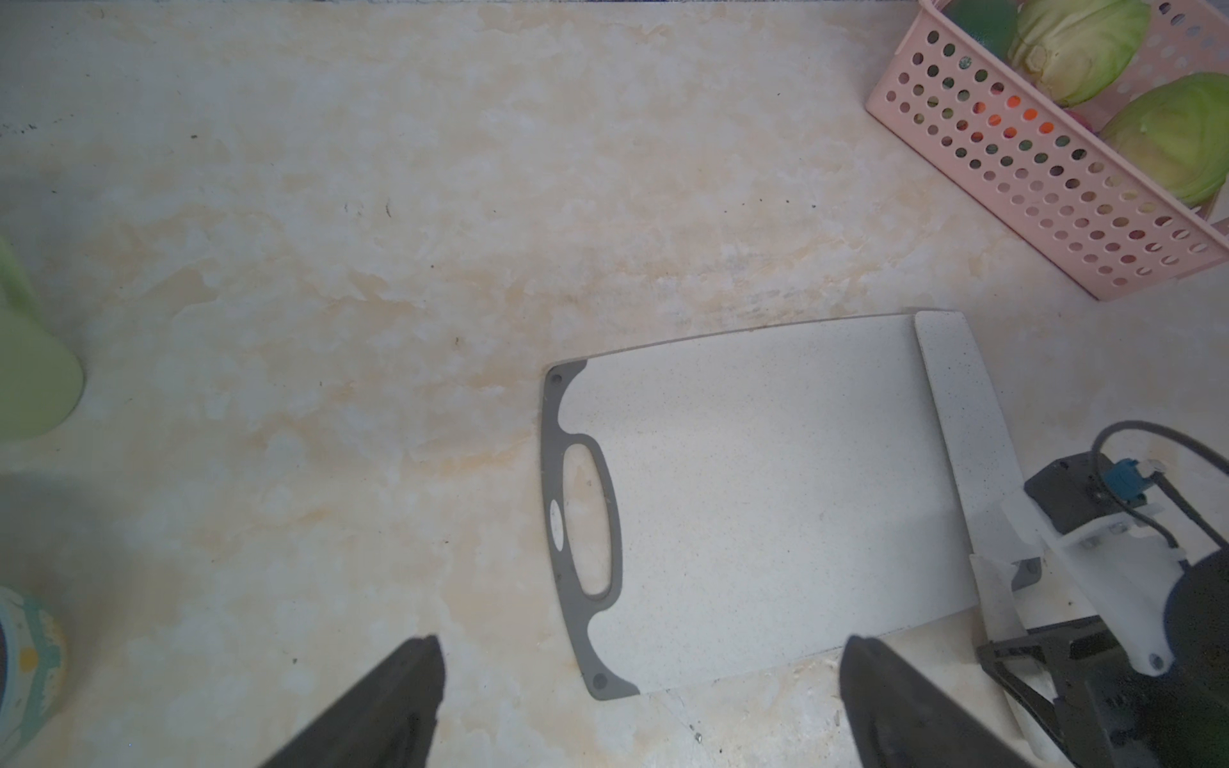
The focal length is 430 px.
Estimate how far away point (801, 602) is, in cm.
27.2
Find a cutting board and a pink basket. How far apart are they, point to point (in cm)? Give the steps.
Cutting board: at (765, 443), depth ≈ 29.4 cm
Pink basket: at (1107, 225), depth ≈ 32.6 cm
Gap in the image plane ≈ 31.2 cm
Depth gap = 32.6 − 29.4 = 3.2 cm
Straight-line distance = √(gap in the image plane² + depth gap²) = √(31.2² + 3.2²) = 31.4 cm
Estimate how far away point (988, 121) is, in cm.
32.8
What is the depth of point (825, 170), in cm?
35.9
